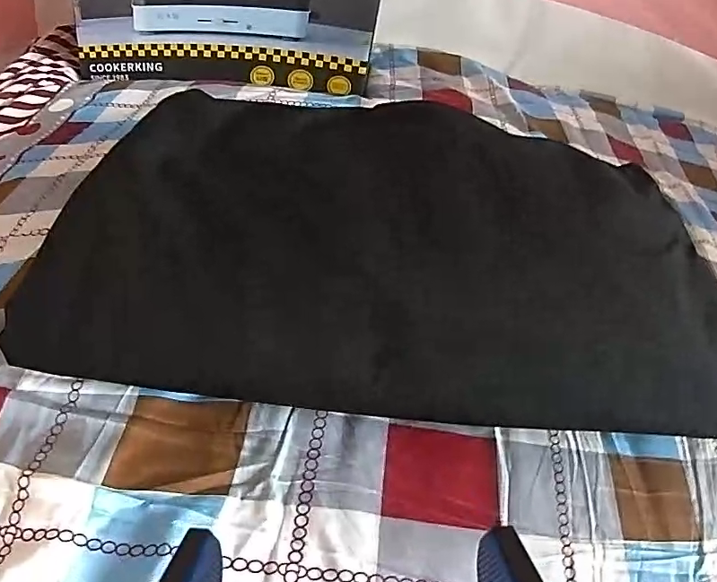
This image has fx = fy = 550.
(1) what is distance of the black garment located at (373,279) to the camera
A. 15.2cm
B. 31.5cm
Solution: B
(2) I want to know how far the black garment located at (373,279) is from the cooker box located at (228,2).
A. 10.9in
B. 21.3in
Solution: B
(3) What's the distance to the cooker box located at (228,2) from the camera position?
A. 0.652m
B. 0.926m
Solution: A
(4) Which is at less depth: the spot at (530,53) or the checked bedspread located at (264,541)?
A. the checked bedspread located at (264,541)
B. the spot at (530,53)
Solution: A
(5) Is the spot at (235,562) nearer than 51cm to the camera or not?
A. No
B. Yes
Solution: B
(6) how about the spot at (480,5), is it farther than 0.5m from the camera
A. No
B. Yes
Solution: B
